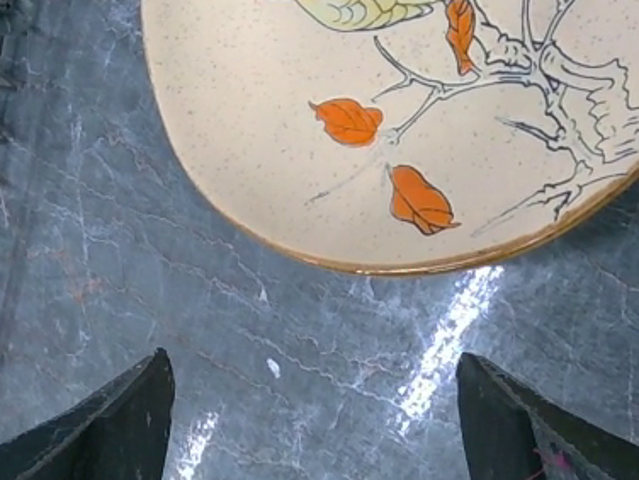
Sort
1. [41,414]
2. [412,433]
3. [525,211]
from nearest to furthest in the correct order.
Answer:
[525,211] < [412,433] < [41,414]

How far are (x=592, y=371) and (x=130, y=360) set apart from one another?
20.9 centimetres

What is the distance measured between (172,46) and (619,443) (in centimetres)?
20.3

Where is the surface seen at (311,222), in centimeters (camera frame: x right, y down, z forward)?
(-0.2, -0.5, 20.8)

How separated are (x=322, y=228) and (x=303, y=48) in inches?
2.46

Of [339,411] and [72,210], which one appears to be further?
[72,210]

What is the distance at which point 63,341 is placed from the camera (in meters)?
0.34

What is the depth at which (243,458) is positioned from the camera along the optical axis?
0.858ft

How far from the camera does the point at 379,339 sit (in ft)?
0.72

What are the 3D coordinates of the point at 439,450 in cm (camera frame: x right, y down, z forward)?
(3.8, 6.6, 20.6)

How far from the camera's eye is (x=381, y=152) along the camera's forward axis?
20.2 cm

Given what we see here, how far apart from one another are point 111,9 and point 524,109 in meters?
0.21

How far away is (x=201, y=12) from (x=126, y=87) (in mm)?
74

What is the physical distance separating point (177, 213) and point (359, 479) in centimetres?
13.2

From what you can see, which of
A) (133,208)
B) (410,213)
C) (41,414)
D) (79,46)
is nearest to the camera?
(410,213)

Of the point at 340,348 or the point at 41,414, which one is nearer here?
the point at 340,348

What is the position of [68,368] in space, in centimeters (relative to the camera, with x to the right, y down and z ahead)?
(-13.0, 6.7, 34.1)

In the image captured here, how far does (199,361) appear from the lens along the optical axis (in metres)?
0.28

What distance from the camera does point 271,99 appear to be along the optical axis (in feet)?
0.75

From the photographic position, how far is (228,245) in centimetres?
26.3

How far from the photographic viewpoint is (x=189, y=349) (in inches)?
11.02

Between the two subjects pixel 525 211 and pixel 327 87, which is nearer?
pixel 525 211

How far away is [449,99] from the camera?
0.622 ft
